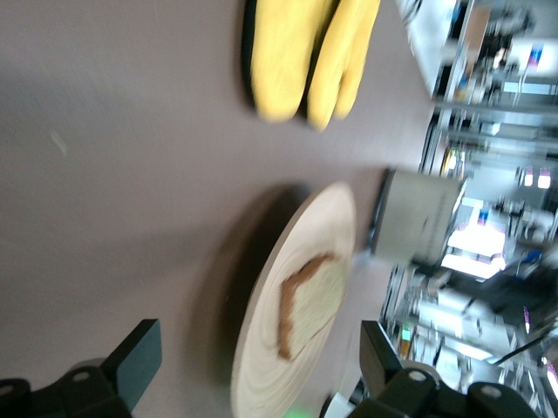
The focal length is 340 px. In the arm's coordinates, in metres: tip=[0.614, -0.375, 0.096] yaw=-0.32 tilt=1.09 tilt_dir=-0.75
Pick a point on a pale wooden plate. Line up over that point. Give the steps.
Pale wooden plate: at (266, 383)
Where the gripper would land: (122, 277)
Gap right in the image ≈ 0.121 m
Gap up in the image ≈ -0.231 m
Image right, in the arm's axes = (cos(yaw), sin(yaw)) = (cos(-0.32), sin(-0.32)) = (0.949, -0.315)
Image up, in the arm's axes = (-sin(yaw), cos(yaw)) = (0.315, 0.949)
Move = gap right * image right + gap up * image up = 0.121 * (0.949, -0.315) + (-0.231) * (0.315, 0.949) = (0.042, -0.257) m
Target = tip + move = (0.614, -0.375) + (0.042, -0.257) = (0.656, -0.632) m
Length of the move = sqrt(0.042^2 + (-0.257)^2) = 0.260 m
Lined up already (within 0.02 m)? 0.260 >= 0.02, so no
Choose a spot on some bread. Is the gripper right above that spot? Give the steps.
Bread: at (312, 293)
Where the gripper would land: (122, 277)
Gap right in the image ≈ 0.221 m
Gap up in the image ≈ -0.166 m
Image right, in the arm's axes = (cos(yaw), sin(yaw)) = (cos(-0.32), sin(-0.32)) = (0.949, -0.315)
Image up, in the arm's axes = (-sin(yaw), cos(yaw)) = (0.315, 0.949)
Move = gap right * image right + gap up * image up = 0.221 * (0.949, -0.315) + (-0.166) * (0.315, 0.949) = (0.157, -0.227) m
Target = tip + move = (0.614, -0.375) + (0.157, -0.227) = (0.771, -0.602) m
Length of the move = sqrt(0.157^2 + (-0.227)^2) = 0.276 m
Lined up (within 0.02 m)? 0.276 >= 0.02, so no
